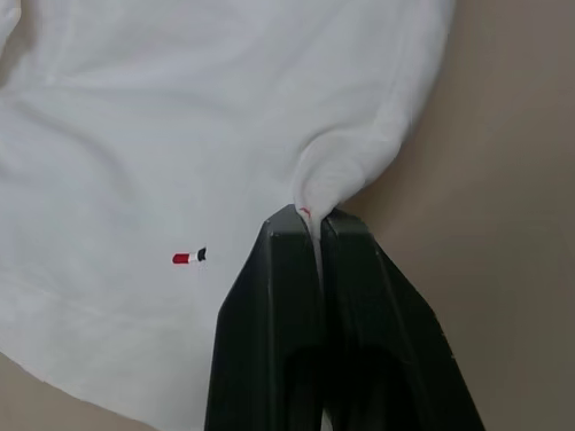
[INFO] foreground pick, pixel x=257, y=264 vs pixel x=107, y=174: pixel x=257, y=264
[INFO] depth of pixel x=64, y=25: 25.4 cm
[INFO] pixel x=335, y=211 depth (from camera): 8.5 cm
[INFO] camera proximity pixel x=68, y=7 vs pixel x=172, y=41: pixel x=172, y=41
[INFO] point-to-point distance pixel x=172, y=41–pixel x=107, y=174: 7.5 cm
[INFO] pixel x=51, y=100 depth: 24.2 cm
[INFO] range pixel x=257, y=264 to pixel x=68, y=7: 25.9 cm
